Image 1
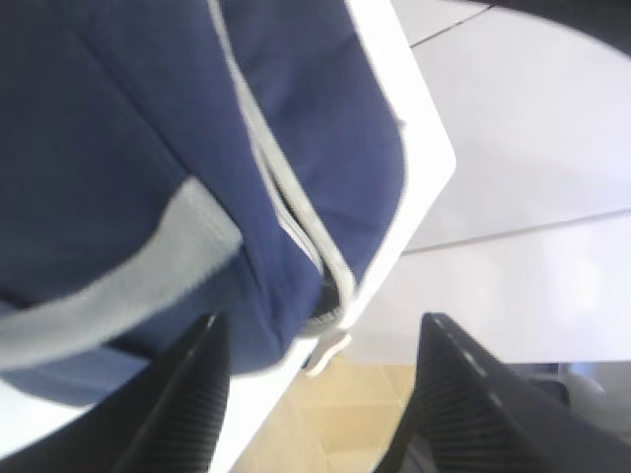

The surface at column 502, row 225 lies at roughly 0.856 metres from the camera.
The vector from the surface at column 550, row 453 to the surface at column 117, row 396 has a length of 0.065 metres.
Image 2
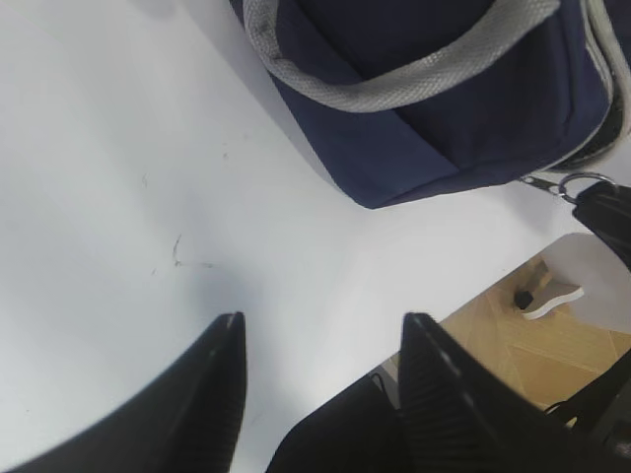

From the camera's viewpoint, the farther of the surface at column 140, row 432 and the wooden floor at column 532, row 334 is the wooden floor at column 532, row 334.
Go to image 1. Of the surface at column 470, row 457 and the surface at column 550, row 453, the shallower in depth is the surface at column 550, row 453.
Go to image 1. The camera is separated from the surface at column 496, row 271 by 0.941 metres.
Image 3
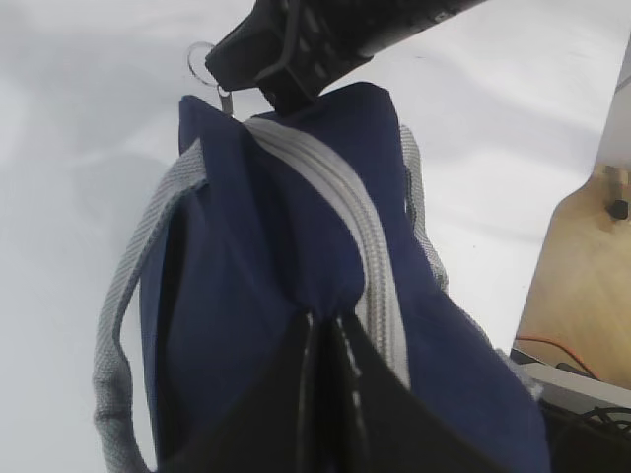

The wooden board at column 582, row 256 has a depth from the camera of 1.444 metres.
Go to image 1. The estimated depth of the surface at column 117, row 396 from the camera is 0.080 metres.
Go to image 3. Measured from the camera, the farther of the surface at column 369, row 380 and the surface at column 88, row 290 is the surface at column 88, row 290.
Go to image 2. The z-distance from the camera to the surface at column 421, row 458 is 0.102 metres.
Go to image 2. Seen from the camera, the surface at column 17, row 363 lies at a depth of 0.285 metres.
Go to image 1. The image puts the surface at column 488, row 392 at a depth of 0.082 metres.
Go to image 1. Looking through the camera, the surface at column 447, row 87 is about 0.714 metres away.
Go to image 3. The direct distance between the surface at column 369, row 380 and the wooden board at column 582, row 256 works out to 1.567 metres.
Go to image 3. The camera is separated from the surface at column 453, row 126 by 0.468 metres.
